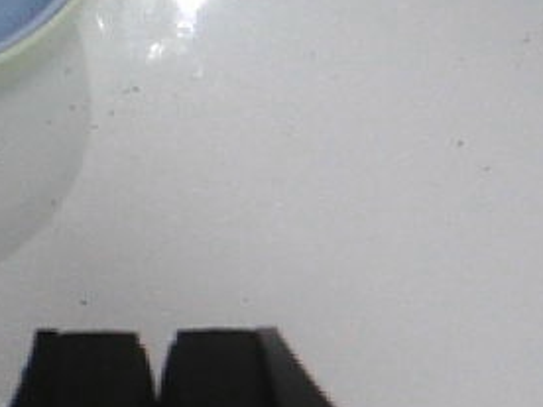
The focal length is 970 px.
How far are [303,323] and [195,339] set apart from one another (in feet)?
0.709

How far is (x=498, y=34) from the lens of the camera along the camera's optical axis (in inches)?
14.94

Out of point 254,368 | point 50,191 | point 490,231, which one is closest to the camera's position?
point 254,368

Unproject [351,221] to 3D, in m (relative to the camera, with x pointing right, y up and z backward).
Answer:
(0.027, -0.006, -0.342)

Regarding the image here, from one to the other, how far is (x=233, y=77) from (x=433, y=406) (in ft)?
0.429

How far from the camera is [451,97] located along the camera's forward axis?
366 mm

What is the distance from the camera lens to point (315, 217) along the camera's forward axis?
0.340 m

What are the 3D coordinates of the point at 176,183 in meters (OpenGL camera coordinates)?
(-0.033, 0.007, -0.335)

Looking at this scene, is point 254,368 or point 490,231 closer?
point 254,368

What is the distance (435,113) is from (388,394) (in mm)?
104

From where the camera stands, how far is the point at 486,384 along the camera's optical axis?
1.083ft

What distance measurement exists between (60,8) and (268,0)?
0.103 m

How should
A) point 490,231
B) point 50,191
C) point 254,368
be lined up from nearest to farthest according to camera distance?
point 254,368 < point 50,191 < point 490,231

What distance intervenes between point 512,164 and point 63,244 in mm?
161

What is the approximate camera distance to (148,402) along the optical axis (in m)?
0.102

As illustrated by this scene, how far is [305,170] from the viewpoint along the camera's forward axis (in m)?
0.346

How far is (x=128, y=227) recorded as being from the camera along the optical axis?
0.327m

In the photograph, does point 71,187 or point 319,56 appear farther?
point 319,56

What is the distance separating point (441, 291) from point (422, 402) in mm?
38

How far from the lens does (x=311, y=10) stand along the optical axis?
1.213 ft

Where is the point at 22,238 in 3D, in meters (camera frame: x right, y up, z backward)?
(-0.083, -0.012, -0.319)

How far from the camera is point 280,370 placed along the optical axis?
10.6 centimetres

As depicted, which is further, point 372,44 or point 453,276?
point 372,44
